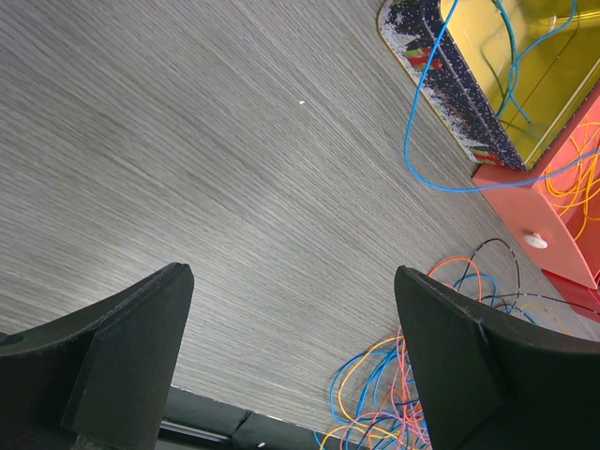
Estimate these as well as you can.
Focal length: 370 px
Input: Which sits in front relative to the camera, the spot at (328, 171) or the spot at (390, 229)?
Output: The spot at (328, 171) is closer.
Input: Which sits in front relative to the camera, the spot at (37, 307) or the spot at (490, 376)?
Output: The spot at (490, 376) is closer.
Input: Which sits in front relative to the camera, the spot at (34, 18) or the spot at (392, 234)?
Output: The spot at (34, 18) is closer.
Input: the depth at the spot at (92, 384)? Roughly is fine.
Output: About 8 centimeters.
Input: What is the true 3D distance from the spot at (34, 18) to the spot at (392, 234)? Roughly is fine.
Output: Approximately 27 centimeters.
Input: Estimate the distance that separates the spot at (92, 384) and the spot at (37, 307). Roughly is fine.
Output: Approximately 17 centimeters.
